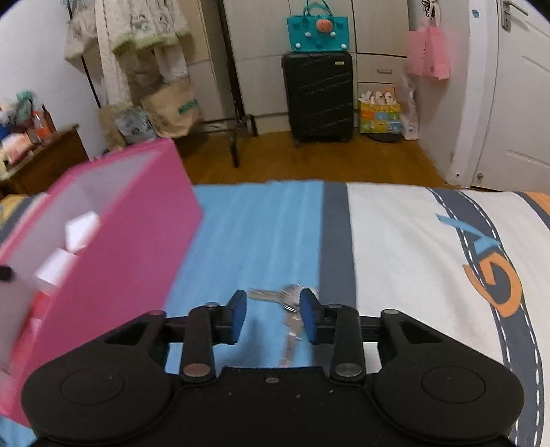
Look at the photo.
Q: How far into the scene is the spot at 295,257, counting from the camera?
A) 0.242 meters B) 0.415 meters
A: A
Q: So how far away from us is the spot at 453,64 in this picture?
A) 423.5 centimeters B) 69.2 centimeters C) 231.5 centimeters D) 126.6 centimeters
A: B
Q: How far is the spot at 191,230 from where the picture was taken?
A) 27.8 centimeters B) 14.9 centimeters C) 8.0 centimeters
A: A
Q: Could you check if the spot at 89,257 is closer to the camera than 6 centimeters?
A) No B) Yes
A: A
